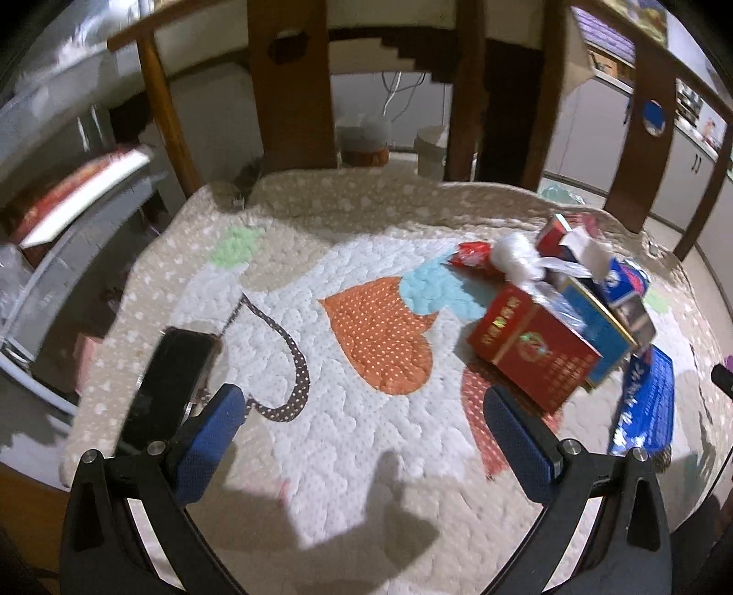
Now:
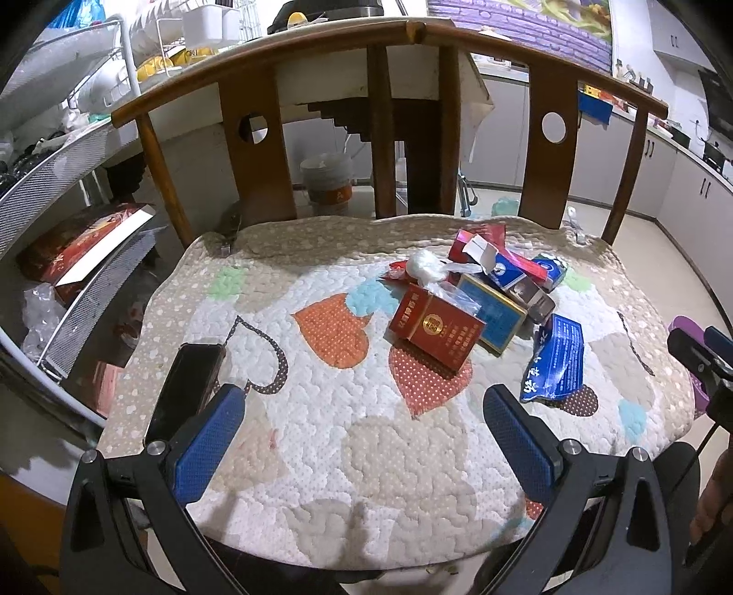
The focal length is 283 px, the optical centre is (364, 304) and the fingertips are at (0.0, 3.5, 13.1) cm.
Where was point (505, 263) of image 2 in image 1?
[619, 272]
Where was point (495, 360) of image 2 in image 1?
[585, 396]
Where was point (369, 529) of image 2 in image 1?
out of view
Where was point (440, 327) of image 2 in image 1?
[542, 352]
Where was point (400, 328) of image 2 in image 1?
[483, 345]
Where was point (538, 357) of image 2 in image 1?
[633, 399]
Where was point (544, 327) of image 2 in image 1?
[640, 359]
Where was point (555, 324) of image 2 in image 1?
[653, 358]
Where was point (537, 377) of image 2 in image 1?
[630, 425]
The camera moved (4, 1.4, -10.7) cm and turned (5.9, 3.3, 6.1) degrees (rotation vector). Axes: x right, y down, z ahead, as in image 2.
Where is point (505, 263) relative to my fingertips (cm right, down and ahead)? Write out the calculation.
Match in image 1: (619, 272)
Lens distortion: too large to triangulate
Depth ≈ 27.9 cm
Right of the camera ≈ 15.3 cm
Down from the camera ≈ -4.5 cm
From the fingertips = (right, down, depth) - fingertips = (15.3, -4.5, 27.9) - (0.0, 3.5, 13.1) = (15.3, -8.0, 14.8) cm
Between the fingers? no
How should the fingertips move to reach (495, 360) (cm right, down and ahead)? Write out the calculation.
Match in image 1: (585, 396)
Lens distortion: too large to triangulate
Depth ≈ 28.1 cm
Right of the camera ≈ 14.3 cm
Down from the camera ≈ 6.1 cm
From the fingertips = (right, down, depth) - fingertips = (14.3, 6.1, 28.1) - (0.0, 3.5, 13.1) = (14.3, 2.6, 15.0) cm
Between the fingers? no
